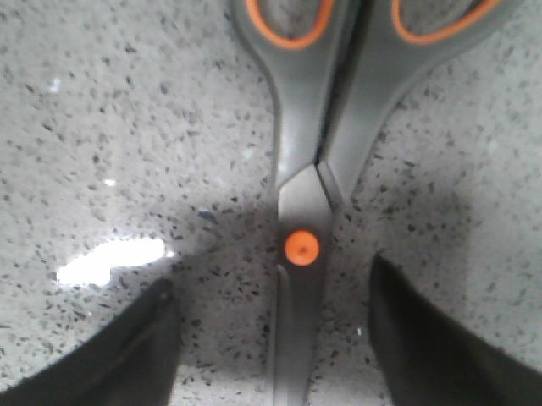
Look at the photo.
Please state the horizontal and vertical adjustment that aligns the gripper's axis with the scissors at pixel (364, 37).
A) 0.9 inches left / 2.8 inches up
B) 0.9 inches right / 2.8 inches up
C) 0.9 inches right / 2.8 inches down
D) 0.9 inches left / 2.8 inches down
B

